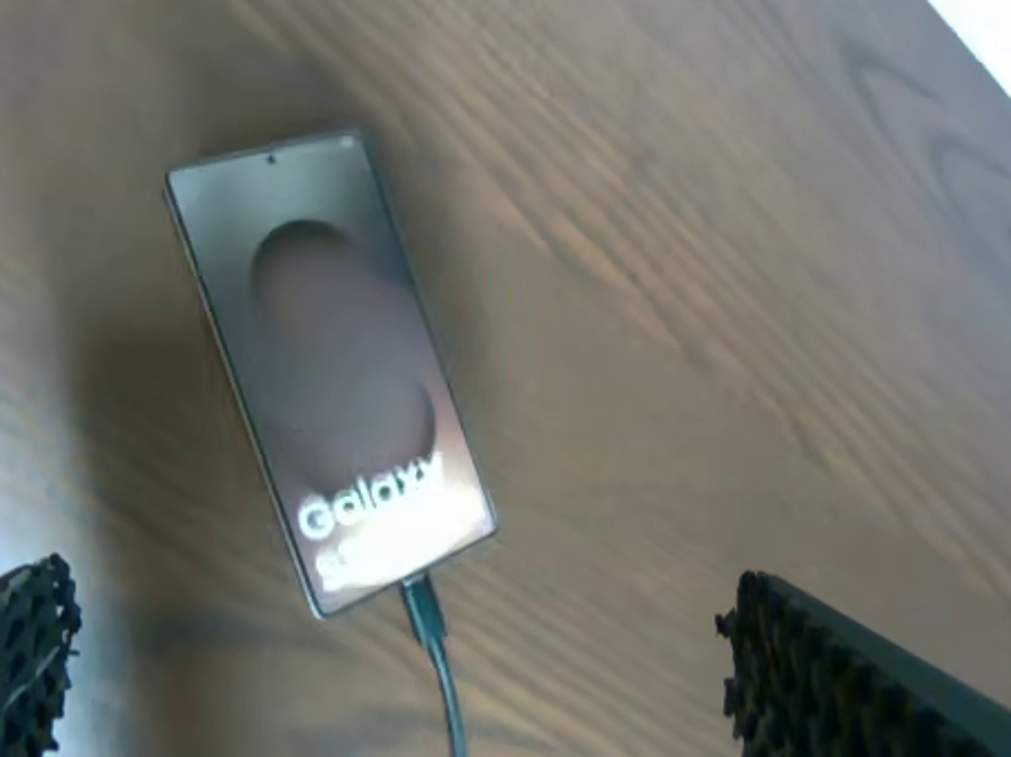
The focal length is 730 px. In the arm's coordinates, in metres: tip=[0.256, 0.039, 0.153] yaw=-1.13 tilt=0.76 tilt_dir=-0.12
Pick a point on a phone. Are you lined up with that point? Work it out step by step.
Phone: pixel (281, 208)
Spot straight below the gripper: (190, 532)
Offset right in the picture ≈ 0.022 m
Offset up in the picture ≈ 0.113 m
Picture right, in the arm's axes = (cos(yaw), sin(yaw)) = (cos(-1.13), sin(-1.13)) = (0.427, -0.904)
Picture up, in the arm's axes = (-sin(yaw), cos(yaw)) = (0.904, 0.427)
Move = offset right · picture right + offset up · picture up = 0.022 · (0.427, -0.904) + 0.113 · (0.904, 0.427) = (0.112, 0.028) m
New position = tip + move = (0.256, 0.039) + (0.112, 0.028) = (0.368, 0.067) m
Length of the move = √(0.112² + 0.028²) = 0.115 m
Lined up (within 0.02 m)? 0.115 ≥ 0.02, so no
